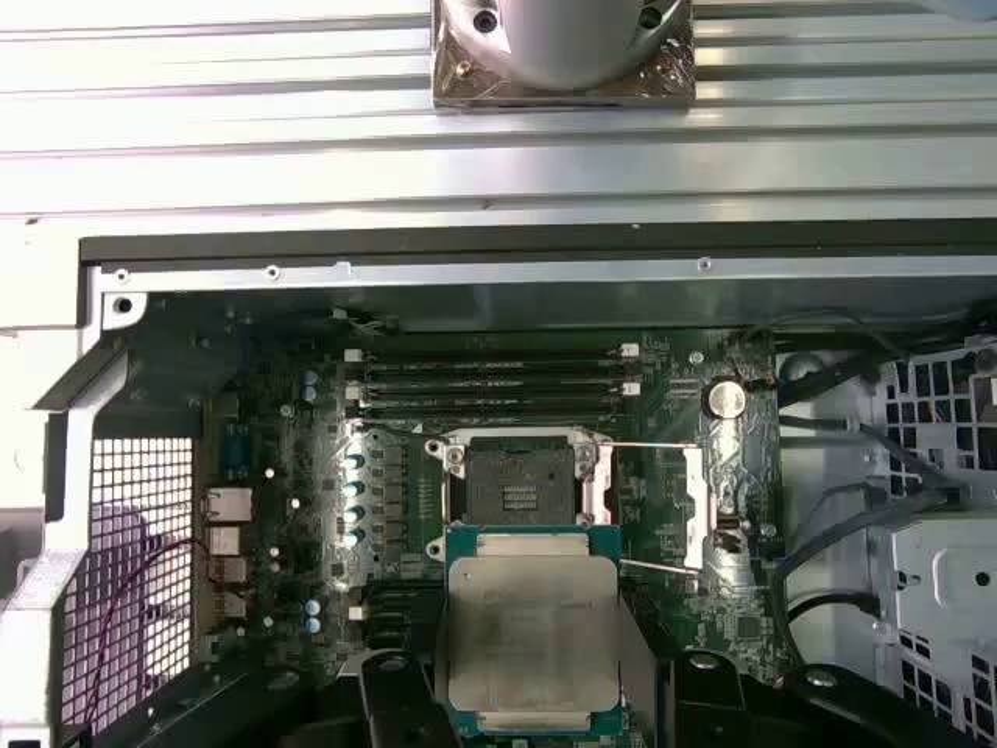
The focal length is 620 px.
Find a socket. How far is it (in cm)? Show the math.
Position in the image: (524, 476)
Opposite edges: (466, 480), (575, 480)
Size in pixels = 575 - 466 = 109 px
Physical size ≈ 5.9 cm
Distance from the camera = focal length × physical size / size in pixels = 620 × 5.9 / 109 = 33.6 cm
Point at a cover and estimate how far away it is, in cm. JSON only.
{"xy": [695, 508], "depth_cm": 29.3}
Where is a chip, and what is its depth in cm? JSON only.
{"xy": [531, 630], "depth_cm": 15.7}
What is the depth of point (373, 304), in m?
0.298
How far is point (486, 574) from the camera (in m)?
0.158
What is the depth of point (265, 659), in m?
0.332
